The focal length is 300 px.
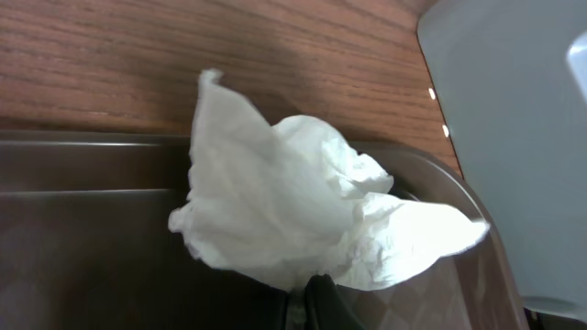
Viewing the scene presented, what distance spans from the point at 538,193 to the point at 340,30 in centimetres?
12.2

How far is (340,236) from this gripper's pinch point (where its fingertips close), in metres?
0.019

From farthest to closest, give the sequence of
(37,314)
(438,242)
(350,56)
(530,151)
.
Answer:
(350,56)
(530,151)
(438,242)
(37,314)

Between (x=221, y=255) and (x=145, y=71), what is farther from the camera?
(x=145, y=71)

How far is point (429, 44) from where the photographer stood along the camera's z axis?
17.7 cm

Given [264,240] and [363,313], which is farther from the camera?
[363,313]

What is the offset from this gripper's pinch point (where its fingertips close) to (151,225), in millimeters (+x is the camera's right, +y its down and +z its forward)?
(-47, -14, 3)

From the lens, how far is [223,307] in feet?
0.320

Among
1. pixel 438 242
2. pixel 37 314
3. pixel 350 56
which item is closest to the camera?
pixel 37 314

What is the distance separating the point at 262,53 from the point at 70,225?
0.101 meters

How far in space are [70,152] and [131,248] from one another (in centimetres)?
3.4

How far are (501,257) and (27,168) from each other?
0.580 ft

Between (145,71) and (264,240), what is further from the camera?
(145,71)

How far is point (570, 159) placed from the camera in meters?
0.117

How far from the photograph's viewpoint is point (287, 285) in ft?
0.266

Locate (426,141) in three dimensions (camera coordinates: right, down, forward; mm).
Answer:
(69, -13, 155)

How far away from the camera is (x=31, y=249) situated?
0.085 m

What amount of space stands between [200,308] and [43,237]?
5.1cm

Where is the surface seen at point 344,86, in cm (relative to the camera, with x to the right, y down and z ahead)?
(2.4, -3.9, 14.9)

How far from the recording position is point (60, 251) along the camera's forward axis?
0.088m

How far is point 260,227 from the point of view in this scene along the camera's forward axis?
0.087 m

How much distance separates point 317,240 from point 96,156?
0.071 m

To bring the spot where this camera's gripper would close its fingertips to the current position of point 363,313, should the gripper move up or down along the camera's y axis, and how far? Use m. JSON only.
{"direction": "down", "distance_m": 0.022}

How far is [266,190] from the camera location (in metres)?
0.088

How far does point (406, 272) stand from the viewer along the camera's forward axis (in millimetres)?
104

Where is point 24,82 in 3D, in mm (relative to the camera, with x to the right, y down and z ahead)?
(-92, -28, 100)

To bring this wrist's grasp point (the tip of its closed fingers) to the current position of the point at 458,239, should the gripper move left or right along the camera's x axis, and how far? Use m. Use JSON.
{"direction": "right", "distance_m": 0.061}
